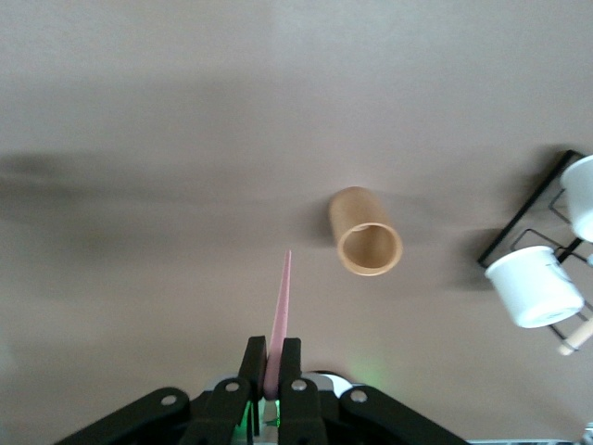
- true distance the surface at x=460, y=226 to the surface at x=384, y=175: 16.4 centimetres
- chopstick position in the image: x=281, y=311
